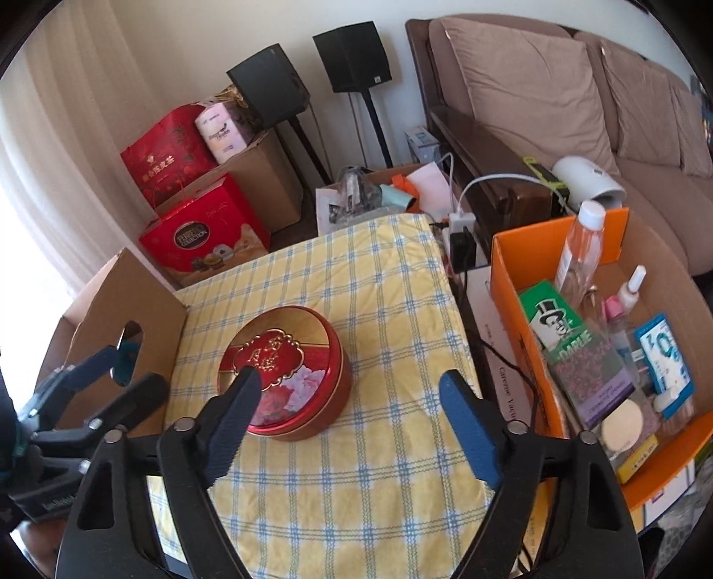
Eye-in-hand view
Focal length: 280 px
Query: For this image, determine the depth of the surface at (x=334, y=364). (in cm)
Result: It's roughly 19.3 centimeters from the lens.
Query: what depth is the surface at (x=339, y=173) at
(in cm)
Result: Approximately 96.5 centimeters.
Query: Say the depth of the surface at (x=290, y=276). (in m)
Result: About 0.341 meters.
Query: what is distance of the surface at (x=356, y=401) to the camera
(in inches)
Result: The camera is 8.4 inches from the surface at (x=356, y=401).
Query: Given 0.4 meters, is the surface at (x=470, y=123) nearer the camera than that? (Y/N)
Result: N.
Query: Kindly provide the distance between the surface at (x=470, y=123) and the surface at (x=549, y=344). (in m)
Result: roughly 0.611 meters
